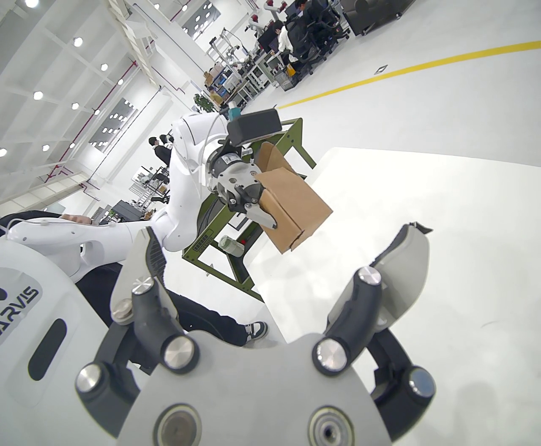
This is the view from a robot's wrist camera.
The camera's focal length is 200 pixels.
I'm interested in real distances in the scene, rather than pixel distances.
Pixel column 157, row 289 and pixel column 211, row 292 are seven feet apart.
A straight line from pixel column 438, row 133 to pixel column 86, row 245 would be six feet long.
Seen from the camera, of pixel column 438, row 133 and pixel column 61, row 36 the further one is pixel column 61, row 36.
